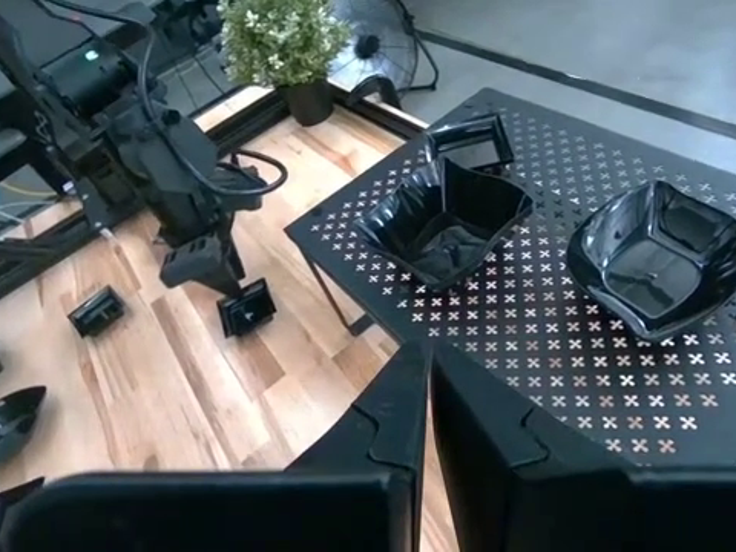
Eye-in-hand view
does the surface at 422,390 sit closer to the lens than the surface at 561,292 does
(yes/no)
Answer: yes
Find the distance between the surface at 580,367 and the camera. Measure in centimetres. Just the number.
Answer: 26
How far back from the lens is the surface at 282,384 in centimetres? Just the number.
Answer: 50
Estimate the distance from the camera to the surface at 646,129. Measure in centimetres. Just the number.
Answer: 180
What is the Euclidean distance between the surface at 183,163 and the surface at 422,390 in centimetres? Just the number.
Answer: 39
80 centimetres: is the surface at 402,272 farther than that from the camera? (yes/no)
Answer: no
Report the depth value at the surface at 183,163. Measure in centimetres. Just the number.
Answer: 41
